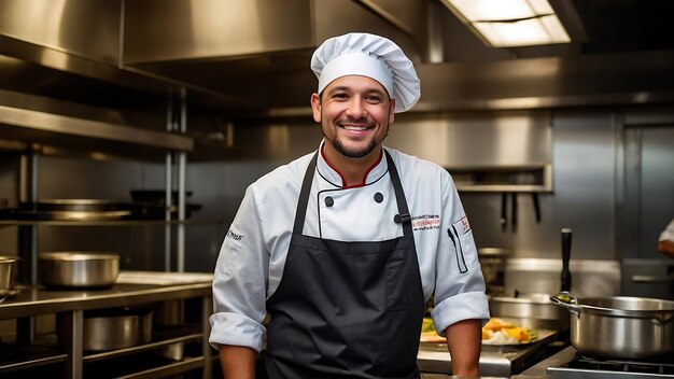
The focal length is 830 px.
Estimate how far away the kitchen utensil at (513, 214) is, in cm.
487.9
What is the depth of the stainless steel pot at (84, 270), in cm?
335.9
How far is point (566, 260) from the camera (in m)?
3.15
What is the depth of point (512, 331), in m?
2.77
